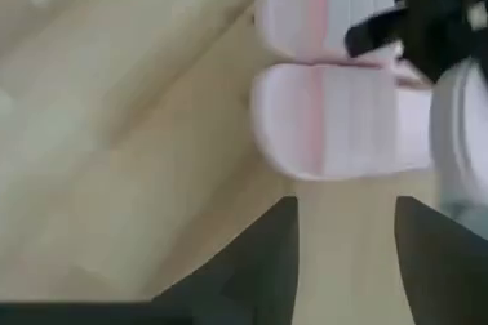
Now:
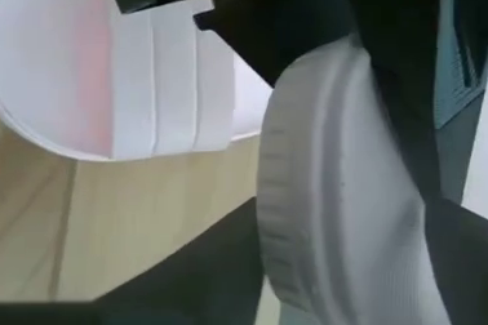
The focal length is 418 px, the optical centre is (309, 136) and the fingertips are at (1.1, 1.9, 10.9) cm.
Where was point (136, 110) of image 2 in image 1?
[338, 143]
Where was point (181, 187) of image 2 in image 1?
[361, 202]
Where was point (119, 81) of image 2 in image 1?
[329, 125]
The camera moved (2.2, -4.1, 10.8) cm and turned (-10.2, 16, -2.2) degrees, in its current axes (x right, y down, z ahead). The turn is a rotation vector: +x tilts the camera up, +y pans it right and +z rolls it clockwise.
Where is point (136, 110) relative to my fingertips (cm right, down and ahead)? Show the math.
Match in image 1: (338, 143)
Lens distortion: small
Without the rotation = (338, 143) rotated by (10.2, -16, 2.2) degrees = (220, 66)
Disparity in x = 220 - 136 = 84 px
Pixels from centre = 220 - 309 = -89 px
Depth = (focal length * move right - pixels from centre * move ahead) / disparity = (418 * 2.2 - (-89) * 10.8) / 84 = (919.6 - (-961.2)) / 84 = 1880.8 / 84 = 22.4 cm
Right of the camera = (x - centre x) * depth / focal length = (136 - 309) * 22.4 / 418 = -9.3 cm
Down from the camera = (y - centre y) * depth / focal length = (110 - 136) * 22.4 / 418 = -1.4 cm
From the fingertips = (right, down, depth) - fingertips = (-9.3, -1.4, 22.4) - (1.1, 1.9, 10.9) = (-10.4, -3.3, 11.5) cm
Is that point where the fingertips would close? no
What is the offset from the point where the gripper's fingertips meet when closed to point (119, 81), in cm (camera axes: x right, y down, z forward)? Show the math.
Match in image 1: (329, 125)
Lens distortion: small
Without the rotation = (329, 125) rotated by (10.2, -16, 2.2) degrees = (211, 46)
Disparity in x = 211 - 119 = 92 px
Pixels from centre = 211 - 309 = -98 px
Depth = (focal length * move right - pixels from centre * move ahead) / disparity = (418 * 2.2 - (-98) * 10.8) / 92 = (919.6 - (-1058.4)) / 92 = 1978 / 92 = 21.5 cm
Right of the camera = (x - centre x) * depth / focal length = (119 - 309) * 21.5 / 418 = -9.8 cm
Down from the camera = (y - centre y) * depth / focal length = (81 - 136) * 21.5 / 418 = -2.8 cm
From the fingertips = (right, down, depth) - fingertips = (-9.8, -2.8, 21.5) - (1.1, 1.9, 10.9) = (-10.9, -4.7, 10.6) cm
Is that point where the fingertips would close? no
